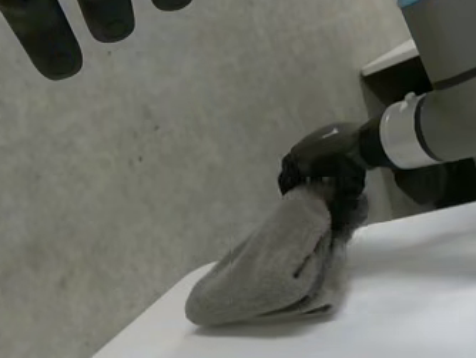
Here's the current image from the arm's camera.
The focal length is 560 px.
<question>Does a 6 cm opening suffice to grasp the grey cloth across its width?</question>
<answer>Nope</answer>
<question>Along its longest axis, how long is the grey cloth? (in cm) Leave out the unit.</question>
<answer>19</answer>
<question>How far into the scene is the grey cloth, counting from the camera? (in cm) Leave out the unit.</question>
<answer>56</answer>
